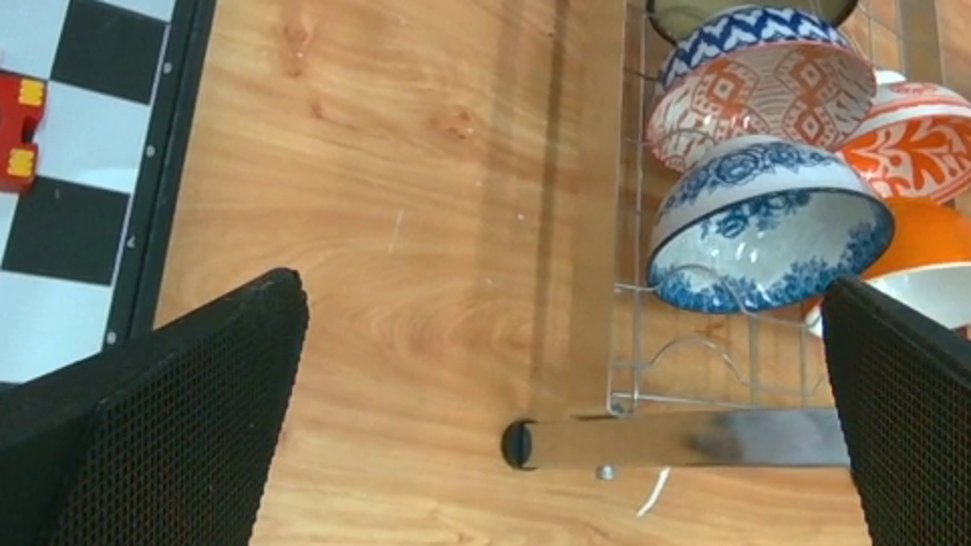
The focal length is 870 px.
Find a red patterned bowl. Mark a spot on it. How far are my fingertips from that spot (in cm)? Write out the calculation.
Where the fingertips would meet: pixel (559, 286), depth ≈ 14.9 cm
Red patterned bowl: pixel (788, 89), depth ≈ 48.5 cm
Ahead = object depth - fingertip depth = 48.5 - 14.9 = 33.6 cm
Right of the fingertips ≈ 12.6 cm
Down from the fingertips ≈ -6.8 cm
Distance = √(ahead² + right² + down²) = √(33.6² + 12.6² + (-6.8)²) = 36.5 cm
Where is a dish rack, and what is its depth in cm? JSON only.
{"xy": [694, 389], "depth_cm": 49.1}
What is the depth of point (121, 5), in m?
0.34
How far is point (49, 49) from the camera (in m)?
0.32
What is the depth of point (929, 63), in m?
0.60
